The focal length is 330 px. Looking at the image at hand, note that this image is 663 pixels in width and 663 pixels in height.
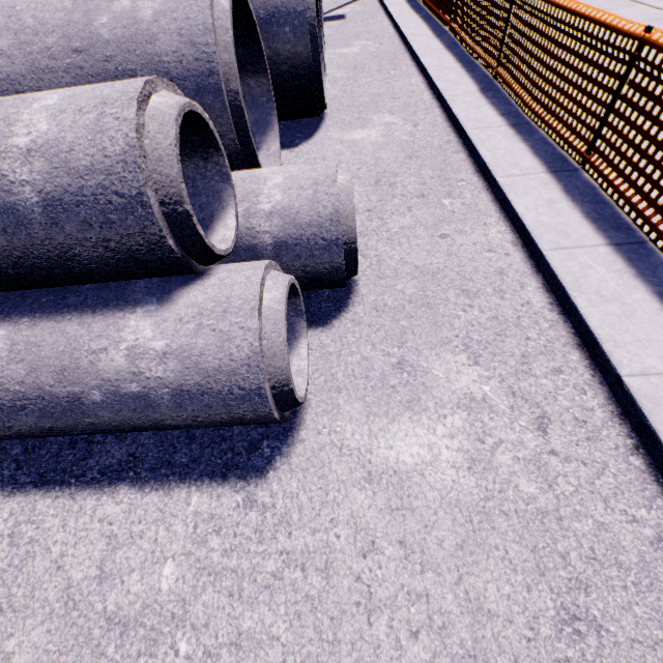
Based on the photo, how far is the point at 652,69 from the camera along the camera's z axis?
8.90 ft

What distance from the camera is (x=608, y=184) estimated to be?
322 centimetres

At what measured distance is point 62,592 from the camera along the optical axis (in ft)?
6.08

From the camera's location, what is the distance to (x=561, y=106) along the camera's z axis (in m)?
3.87

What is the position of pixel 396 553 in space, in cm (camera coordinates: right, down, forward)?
(35, 121, 180)

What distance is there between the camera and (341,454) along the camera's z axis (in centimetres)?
215

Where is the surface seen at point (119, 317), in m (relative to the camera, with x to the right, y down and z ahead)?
(-1.14, -0.08, 1.79)

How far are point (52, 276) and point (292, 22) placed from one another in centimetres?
454

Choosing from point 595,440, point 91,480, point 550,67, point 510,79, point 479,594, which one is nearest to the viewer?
point 479,594

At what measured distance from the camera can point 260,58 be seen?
161 inches

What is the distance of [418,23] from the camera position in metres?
8.15

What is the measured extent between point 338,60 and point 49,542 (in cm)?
934

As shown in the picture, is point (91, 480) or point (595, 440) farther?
point (91, 480)

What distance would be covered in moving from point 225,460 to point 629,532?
2.33 m

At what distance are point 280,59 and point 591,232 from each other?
4.42 m

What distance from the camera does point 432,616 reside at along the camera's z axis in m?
1.63

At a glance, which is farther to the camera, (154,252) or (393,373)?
(393,373)

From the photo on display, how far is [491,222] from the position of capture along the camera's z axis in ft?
11.2

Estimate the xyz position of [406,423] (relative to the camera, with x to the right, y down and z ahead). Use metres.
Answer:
(0.51, 0.62, 2.23)

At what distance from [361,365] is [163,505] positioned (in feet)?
5.24

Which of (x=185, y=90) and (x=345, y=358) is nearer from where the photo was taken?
(x=345, y=358)

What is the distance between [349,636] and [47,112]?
112 inches

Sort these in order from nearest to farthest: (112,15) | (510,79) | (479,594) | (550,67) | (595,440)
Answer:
(479,594) → (595,440) → (112,15) → (550,67) → (510,79)
